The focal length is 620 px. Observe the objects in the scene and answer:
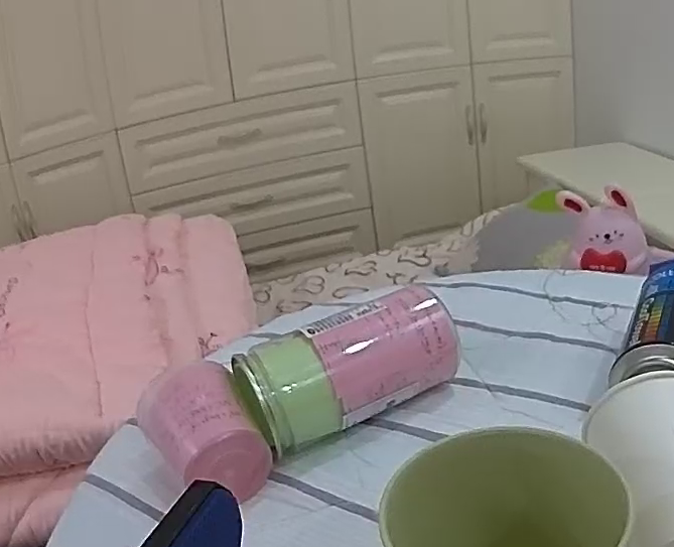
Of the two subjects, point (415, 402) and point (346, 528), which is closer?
point (346, 528)

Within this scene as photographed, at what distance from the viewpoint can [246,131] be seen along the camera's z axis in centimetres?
194.6

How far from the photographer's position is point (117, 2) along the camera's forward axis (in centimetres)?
172.7

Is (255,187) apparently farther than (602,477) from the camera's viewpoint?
Yes

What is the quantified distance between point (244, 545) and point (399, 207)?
1.874m

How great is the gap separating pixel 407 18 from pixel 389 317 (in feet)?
5.756

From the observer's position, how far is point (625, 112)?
1.799 metres

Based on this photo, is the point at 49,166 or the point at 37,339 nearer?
the point at 37,339

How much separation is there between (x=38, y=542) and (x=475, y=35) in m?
1.890

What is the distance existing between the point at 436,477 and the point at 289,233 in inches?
74.74

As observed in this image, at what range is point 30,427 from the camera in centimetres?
75.8

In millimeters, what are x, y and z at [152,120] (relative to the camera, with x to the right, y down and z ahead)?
(-601, -478, 1881)

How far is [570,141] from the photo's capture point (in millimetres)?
2150

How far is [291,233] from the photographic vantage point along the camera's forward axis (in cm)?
208.3

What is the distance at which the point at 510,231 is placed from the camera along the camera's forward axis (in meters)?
1.365

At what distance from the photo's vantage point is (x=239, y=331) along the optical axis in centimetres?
108.1

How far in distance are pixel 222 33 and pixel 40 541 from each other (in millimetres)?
1525

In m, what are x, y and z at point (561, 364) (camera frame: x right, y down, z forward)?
(0.151, 0.062, 0.399)

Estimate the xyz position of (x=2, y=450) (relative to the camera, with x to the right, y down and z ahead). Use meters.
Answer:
(-0.471, 0.224, 0.738)

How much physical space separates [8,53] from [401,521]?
79.99 inches

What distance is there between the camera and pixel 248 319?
3.743ft

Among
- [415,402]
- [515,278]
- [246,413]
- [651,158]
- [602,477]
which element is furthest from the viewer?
[651,158]

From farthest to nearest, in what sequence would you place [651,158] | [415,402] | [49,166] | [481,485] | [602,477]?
[49,166] > [651,158] > [415,402] > [481,485] > [602,477]
